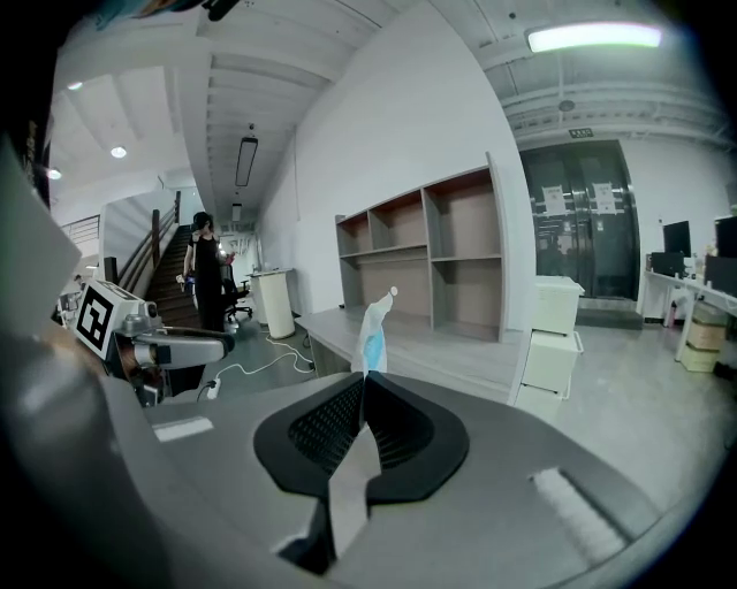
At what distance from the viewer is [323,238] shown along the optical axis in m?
1.45

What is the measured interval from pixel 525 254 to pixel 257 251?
460.3cm

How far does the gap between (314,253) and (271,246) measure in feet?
6.53

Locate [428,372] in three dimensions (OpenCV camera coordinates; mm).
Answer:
(145, 205, 390)

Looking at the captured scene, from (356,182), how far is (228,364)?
5.724ft

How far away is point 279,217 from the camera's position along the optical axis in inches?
93.21

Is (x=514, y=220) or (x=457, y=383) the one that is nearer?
(x=457, y=383)

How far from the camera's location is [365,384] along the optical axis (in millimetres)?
100

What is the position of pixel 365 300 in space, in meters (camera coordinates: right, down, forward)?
(-0.027, 0.079, 1.138)

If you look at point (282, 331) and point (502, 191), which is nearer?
point (502, 191)

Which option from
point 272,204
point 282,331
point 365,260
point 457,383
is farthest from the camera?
point 272,204

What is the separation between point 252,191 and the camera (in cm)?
300.7

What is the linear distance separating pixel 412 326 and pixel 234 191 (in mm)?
4266

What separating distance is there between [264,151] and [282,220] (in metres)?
1.14

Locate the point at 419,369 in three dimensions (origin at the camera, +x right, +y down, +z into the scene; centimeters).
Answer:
(12.6, 20.5, 40.6)

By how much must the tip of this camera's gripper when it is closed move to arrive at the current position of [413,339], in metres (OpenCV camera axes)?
(0.160, 0.124, 0.469)

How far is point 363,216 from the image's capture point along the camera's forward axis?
36.27 inches

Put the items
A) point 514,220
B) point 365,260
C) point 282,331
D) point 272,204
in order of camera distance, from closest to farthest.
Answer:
point 514,220
point 365,260
point 282,331
point 272,204

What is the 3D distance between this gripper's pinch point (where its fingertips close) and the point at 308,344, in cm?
158.3

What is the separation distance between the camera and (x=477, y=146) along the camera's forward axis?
0.48 metres

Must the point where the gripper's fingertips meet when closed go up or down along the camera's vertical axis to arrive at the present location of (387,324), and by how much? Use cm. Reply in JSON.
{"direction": "down", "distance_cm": 10.7}

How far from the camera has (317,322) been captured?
34.34 inches

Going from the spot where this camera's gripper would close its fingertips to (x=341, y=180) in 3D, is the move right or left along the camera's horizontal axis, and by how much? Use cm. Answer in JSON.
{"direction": "left", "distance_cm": 19.6}

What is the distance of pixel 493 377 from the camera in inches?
12.49

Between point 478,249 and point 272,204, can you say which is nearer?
point 478,249

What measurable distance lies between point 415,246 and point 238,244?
471.2 cm

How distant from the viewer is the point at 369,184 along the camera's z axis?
0.94 m
